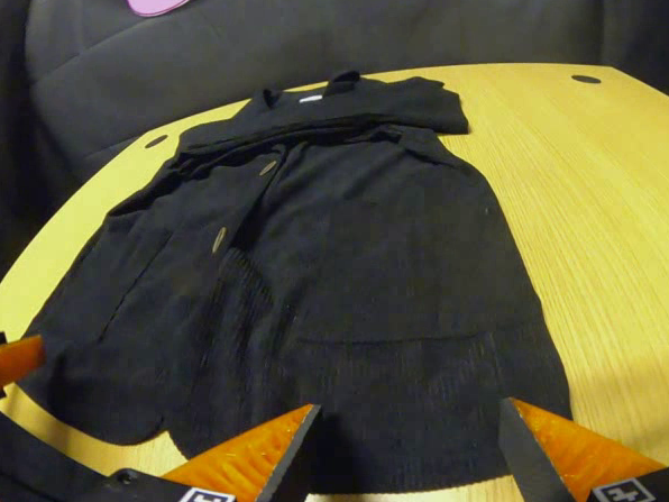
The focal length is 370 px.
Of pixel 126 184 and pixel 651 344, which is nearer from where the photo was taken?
pixel 651 344

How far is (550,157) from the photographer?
285mm

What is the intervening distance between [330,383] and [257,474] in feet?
0.266

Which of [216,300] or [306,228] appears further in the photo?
[306,228]

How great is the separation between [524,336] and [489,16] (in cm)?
76.1

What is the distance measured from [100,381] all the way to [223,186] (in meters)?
0.243

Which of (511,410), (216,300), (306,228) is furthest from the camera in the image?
(306,228)

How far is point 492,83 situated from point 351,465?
590 millimetres

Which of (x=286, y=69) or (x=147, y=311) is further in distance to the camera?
(x=286, y=69)

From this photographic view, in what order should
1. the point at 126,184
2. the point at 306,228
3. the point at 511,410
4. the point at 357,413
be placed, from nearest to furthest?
the point at 511,410
the point at 357,413
the point at 306,228
the point at 126,184

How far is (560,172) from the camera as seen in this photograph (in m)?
0.264

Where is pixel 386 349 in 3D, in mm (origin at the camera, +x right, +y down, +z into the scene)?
(25, 55, 176)

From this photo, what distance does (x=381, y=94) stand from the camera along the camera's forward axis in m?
0.423

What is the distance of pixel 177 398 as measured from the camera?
0.598ft

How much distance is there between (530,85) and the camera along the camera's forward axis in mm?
463

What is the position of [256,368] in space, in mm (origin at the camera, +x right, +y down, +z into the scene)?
(-43, 68, 183)

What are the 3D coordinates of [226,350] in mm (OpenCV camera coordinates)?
(-62, 61, 195)

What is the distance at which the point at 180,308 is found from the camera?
237 mm

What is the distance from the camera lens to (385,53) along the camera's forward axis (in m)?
0.682

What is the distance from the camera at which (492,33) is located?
0.596 meters

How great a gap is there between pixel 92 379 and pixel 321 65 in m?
0.772

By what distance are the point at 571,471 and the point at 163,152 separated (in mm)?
699

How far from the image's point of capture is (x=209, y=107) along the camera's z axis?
821 millimetres
